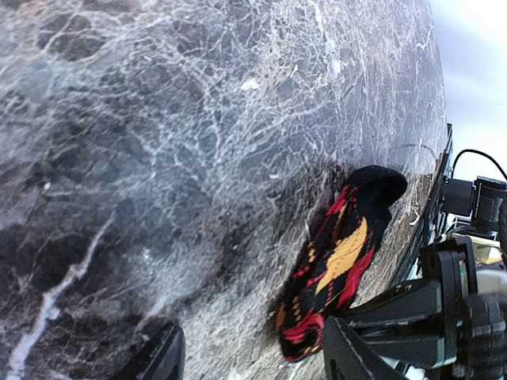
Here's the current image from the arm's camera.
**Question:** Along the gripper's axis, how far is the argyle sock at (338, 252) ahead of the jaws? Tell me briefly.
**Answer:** Around 5 cm forward.

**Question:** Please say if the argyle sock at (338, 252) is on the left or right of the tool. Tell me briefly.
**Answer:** Right for the argyle sock at (338, 252).

